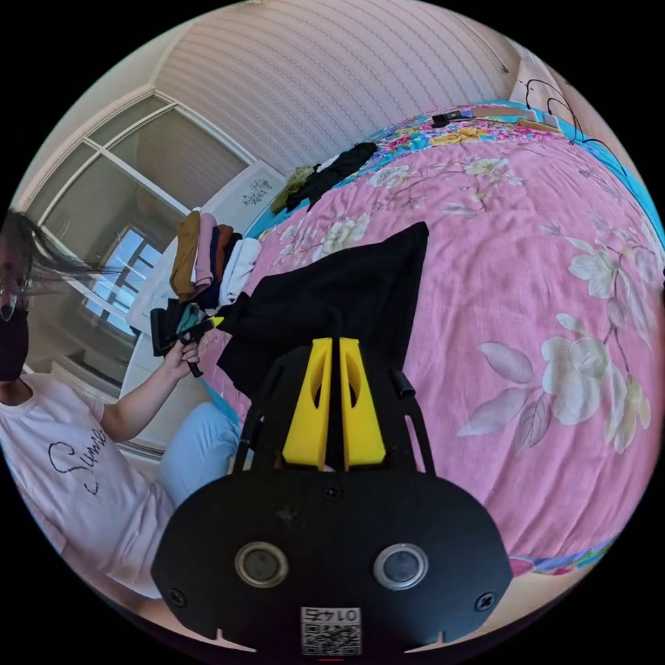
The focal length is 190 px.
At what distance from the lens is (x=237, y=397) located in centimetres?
35.3

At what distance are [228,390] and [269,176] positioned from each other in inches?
75.21

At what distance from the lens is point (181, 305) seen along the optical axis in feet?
2.288

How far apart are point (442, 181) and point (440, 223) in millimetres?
133

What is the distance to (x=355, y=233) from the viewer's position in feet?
1.120

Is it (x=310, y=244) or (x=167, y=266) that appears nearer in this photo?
(x=310, y=244)

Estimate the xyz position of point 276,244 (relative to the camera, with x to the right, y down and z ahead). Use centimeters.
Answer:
(-19.9, -33.9, 63.6)

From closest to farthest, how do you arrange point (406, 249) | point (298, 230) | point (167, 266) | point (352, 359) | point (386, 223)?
1. point (352, 359)
2. point (406, 249)
3. point (386, 223)
4. point (298, 230)
5. point (167, 266)

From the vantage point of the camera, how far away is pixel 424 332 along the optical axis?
16.6cm

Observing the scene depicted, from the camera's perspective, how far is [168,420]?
3.555 feet

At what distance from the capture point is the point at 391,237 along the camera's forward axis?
219mm

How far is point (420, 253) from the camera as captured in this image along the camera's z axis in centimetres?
19.7

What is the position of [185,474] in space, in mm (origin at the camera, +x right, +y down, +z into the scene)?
(-328, 302, 293)

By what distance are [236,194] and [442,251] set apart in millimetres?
1730

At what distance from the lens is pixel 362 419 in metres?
0.069

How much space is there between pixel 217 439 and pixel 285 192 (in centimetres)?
136.3

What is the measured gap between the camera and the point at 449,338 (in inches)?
5.93

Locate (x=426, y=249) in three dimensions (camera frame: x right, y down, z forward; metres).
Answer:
(0.114, -0.107, 0.203)

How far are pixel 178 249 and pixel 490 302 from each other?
90.9 cm

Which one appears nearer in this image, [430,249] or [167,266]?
[430,249]

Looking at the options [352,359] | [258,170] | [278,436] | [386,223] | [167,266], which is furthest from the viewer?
[258,170]

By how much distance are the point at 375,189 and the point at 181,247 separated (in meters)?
0.677

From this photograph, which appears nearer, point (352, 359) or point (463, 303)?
point (352, 359)
